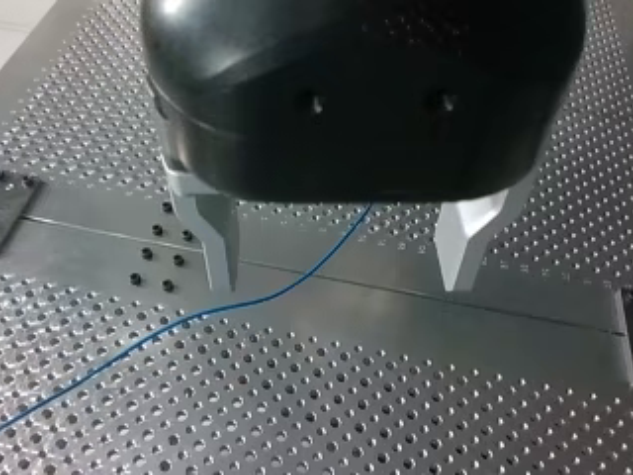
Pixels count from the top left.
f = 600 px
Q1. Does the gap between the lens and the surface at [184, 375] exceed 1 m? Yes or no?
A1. no

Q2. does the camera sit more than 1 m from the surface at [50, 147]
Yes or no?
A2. no

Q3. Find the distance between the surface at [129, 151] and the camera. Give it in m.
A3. about 0.642 m

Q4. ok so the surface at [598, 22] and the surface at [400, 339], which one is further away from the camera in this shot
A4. the surface at [598, 22]

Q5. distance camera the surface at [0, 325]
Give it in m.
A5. about 0.497 m

